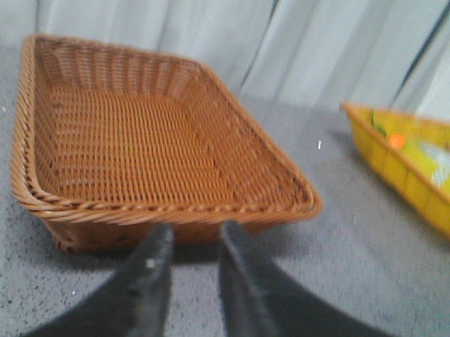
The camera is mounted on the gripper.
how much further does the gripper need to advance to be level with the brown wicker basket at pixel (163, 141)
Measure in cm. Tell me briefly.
The brown wicker basket at pixel (163, 141): 34.0 centimeters.
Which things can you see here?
I can see an empty brown woven basket, part of a yellow container with colourful contents, a grey speckled surface, a pale ridged backdrop and two blurry dark gripper fingertips.
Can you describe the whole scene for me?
An empty brown woven basket sits on a grey speckled surface, with a yellow container holding something yellow and orange partly visible on the right. Behind them is a pale backdrop with vertical folds or ridges. The dark, blurry tips of a gripper poke in from the bottom of the view.
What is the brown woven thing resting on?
The brown woven basket is resting on a grey speckled surface.
